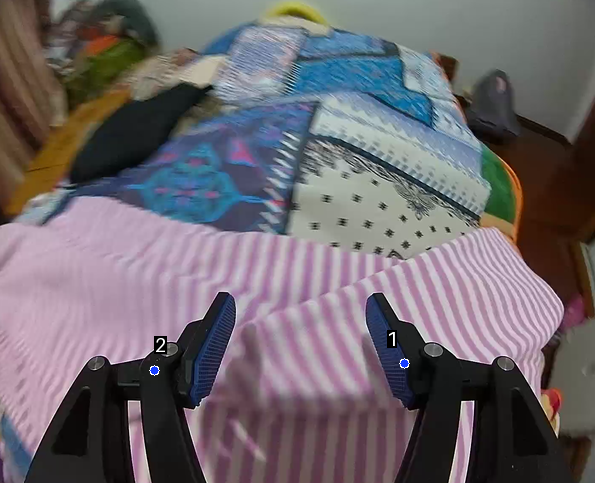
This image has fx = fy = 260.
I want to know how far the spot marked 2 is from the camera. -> 6.2cm.
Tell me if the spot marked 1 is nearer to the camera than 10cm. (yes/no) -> yes
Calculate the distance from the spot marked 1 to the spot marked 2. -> Close to 7.6cm.
